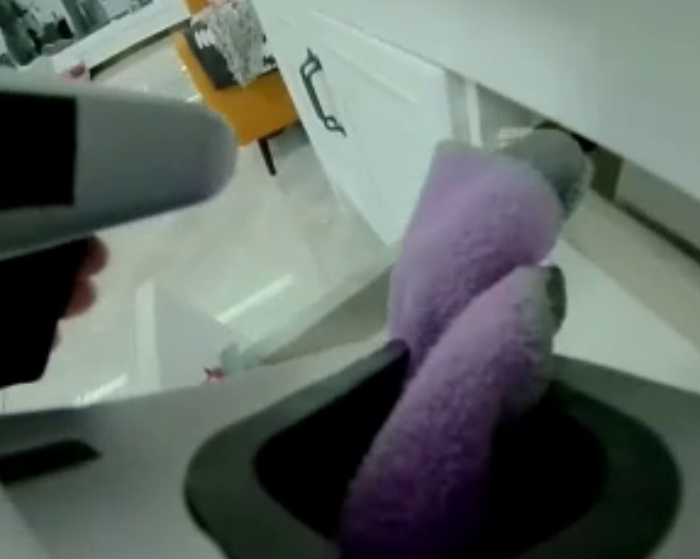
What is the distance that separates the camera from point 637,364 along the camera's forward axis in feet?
0.597

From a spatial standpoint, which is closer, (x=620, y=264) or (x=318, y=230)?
(x=620, y=264)

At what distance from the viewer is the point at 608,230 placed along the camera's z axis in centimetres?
17.5

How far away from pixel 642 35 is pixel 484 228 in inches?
2.83

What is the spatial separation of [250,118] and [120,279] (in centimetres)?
76.2

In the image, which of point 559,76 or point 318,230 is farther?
point 318,230

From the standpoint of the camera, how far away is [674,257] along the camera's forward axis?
145 mm

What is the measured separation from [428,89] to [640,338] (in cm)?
20.4

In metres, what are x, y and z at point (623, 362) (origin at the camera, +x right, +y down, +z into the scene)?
(0.154, 0.060, 0.187)

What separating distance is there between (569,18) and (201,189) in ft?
0.389

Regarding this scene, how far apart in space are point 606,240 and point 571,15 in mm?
145

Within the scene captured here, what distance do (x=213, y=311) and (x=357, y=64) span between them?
36.23 inches

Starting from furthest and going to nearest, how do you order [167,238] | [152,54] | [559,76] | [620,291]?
[152,54], [167,238], [620,291], [559,76]

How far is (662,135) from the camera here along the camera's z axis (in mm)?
80

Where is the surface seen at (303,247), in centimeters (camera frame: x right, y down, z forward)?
(-12.8, -8.4, 105.0)

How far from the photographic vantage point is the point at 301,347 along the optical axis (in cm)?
23.7

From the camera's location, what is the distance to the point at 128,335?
1178 mm

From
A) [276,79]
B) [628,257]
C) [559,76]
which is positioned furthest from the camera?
[276,79]

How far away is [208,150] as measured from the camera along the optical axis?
0.281 feet

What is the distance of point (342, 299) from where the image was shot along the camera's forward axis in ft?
0.743

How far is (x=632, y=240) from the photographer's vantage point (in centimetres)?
16.1

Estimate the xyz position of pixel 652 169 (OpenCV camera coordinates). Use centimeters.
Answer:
(9.9, -3.0, 9.2)

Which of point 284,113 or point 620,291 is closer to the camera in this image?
point 620,291
